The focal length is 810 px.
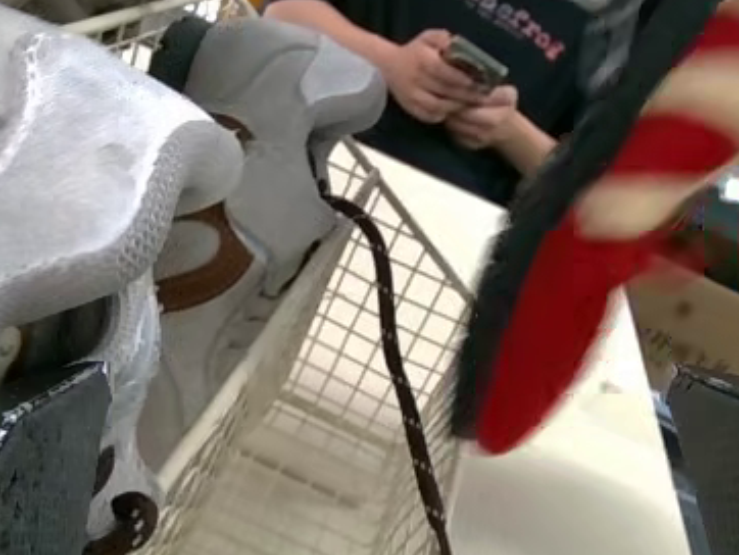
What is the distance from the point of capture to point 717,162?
180 millimetres

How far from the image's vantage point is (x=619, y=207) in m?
0.184

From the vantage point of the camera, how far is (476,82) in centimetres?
103.4

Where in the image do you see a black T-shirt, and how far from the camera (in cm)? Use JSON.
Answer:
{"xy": [476, 3], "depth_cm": 118.6}

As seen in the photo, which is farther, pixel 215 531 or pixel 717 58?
pixel 215 531

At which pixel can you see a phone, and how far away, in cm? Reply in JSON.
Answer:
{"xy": [470, 62], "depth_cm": 100.3}

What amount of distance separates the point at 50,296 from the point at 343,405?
1.125 ft

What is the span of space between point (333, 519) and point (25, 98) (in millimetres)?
294

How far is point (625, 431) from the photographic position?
0.529m

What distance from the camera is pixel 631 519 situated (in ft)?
1.477

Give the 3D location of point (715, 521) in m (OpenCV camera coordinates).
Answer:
(0.039, 0.027, 0.090)

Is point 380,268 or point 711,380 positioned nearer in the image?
point 711,380

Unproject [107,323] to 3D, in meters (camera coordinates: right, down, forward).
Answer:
(-0.039, 0.007, 0.119)

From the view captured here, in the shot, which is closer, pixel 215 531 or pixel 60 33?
pixel 60 33

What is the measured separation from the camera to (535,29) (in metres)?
1.179

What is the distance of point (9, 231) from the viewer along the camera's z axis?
0.295 feet

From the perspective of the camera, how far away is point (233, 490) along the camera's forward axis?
347 mm

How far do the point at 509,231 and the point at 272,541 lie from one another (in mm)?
202

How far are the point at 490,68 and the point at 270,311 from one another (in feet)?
2.667

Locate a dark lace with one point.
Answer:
[403, 392]
